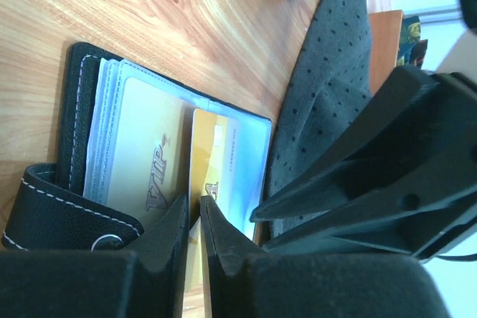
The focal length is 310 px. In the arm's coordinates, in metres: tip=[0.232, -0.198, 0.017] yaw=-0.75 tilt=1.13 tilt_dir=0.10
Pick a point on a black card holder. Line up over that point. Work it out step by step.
Black card holder: pixel (58, 221)
Where the gripper would land: (196, 202)
Error right in the picture ~ -0.073 m
Error up in the picture ~ 0.009 m (measured parallel to the ground, though from here the point appears below the landing spot)
Picture right, in the arm's axes = (cos(yaw), sin(yaw)) = (cos(-0.75), sin(-0.75)) = (0.732, -0.682)
Picture up, in the arm's axes = (-sin(yaw), cos(yaw)) = (0.682, 0.732)
Move = error right * picture right + error up * picture up = -0.073 * (0.732, -0.682) + 0.009 * (0.682, 0.732) = (-0.047, 0.056) m
Target = tip + move = (0.232, -0.198) + (-0.047, 0.056) = (0.185, -0.142) m
Distance to move = sqrt((-0.047)**2 + 0.056**2) = 0.073 m
Already lined up (within 0.02 m)? 0.073 >= 0.02, so no
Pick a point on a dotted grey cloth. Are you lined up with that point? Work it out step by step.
Dotted grey cloth: pixel (326, 100)
Where the gripper would land: (196, 202)
Error right in the picture ~ 0.195 m
Error up in the picture ~ 0.062 m
Picture right, in the arm's axes = (cos(yaw), sin(yaw)) = (cos(-0.75), sin(-0.75)) = (0.732, -0.682)
Picture up, in the arm's axes = (-sin(yaw), cos(yaw)) = (0.682, 0.732)
Move = error right * picture right + error up * picture up = 0.195 * (0.732, -0.682) + 0.062 * (0.682, 0.732) = (0.185, -0.088) m
Target = tip + move = (0.232, -0.198) + (0.185, -0.088) = (0.417, -0.286) m
Distance to move = sqrt(0.185**2 + (-0.088)**2) = 0.205 m
Lined up (within 0.02 m)? 0.205 >= 0.02, so no
